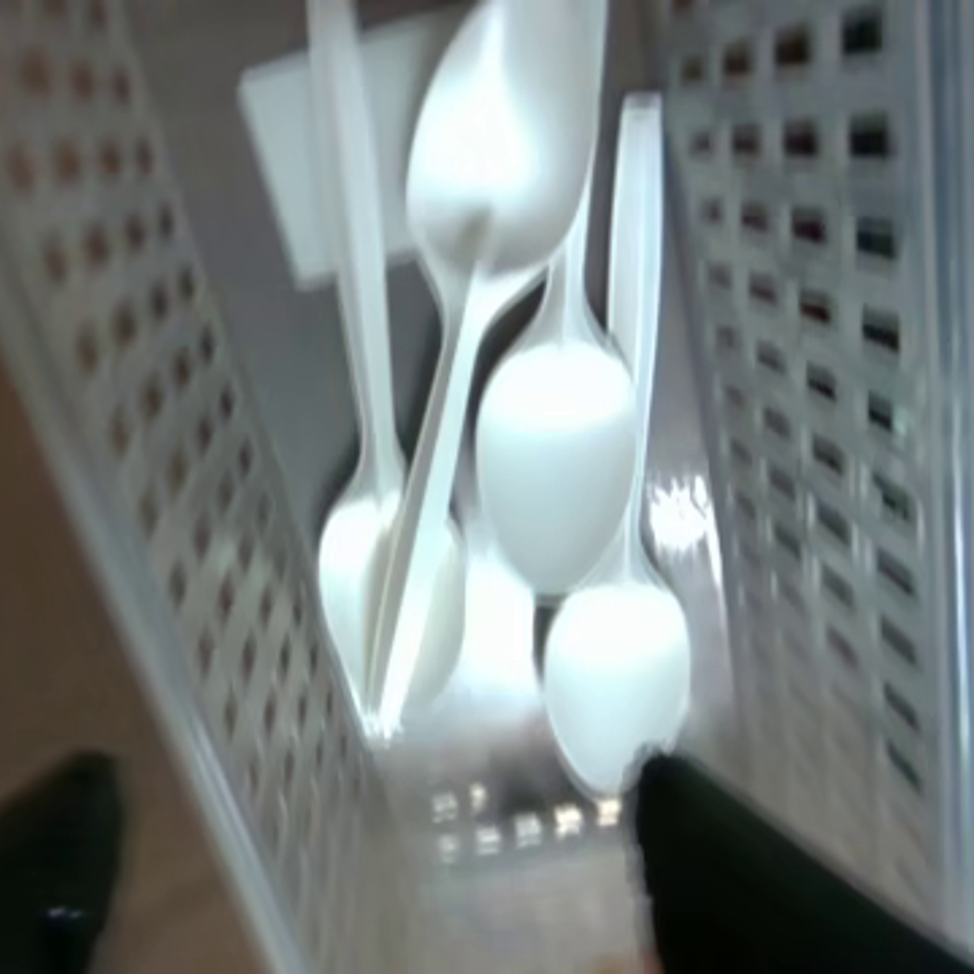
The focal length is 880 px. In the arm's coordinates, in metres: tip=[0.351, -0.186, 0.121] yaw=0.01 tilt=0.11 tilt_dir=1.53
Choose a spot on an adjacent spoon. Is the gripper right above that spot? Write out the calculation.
Adjacent spoon: at (366, 512)
Where the gripper would land: (364, 457)
Offset right in the picture: about 0.001 m
Offset up in the picture: about -0.014 m
Picture right, in the arm's axes = (cos(yaw), sin(yaw)) = (cos(0.01), sin(0.01)) = (1.000, 0.010)
Picture up, in the arm's axes = (-sin(yaw), cos(yaw)) = (-0.010, 1.000)
Move = offset right * picture right + offset up * picture up = 0.001 * (1.000, 0.010) + (-0.014) * (-0.010, 1.000) = (0.001, -0.014) m
New position = tip + move = (0.351, -0.186) + (0.001, -0.014) = (0.352, -0.200) m
Length of the move = sqrt(0.001^2 + (-0.014)^2) = 0.014 m
Lined up (within 0.02 m)? 0.014 < 0.02, so yes
